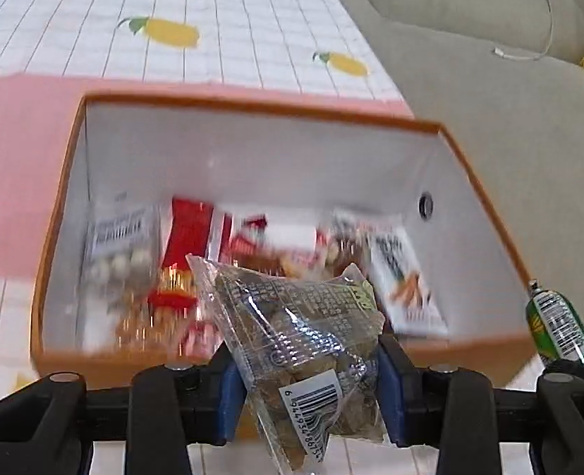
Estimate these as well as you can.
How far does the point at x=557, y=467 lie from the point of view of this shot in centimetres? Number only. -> 7.3
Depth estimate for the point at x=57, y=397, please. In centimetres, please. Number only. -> 8.7
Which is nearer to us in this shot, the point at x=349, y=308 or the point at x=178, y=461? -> point at x=178, y=461
